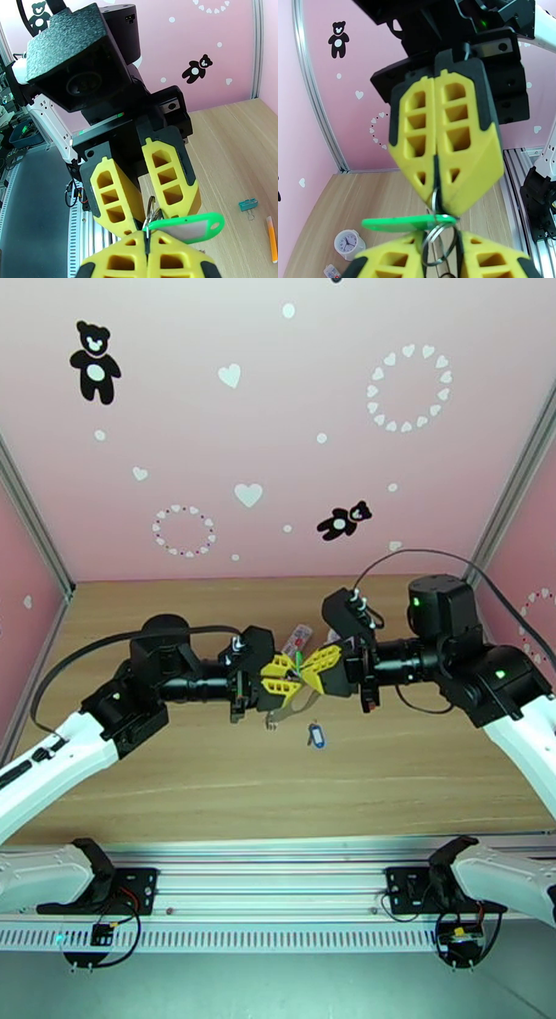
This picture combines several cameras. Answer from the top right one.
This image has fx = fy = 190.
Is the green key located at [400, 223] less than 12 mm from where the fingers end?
no
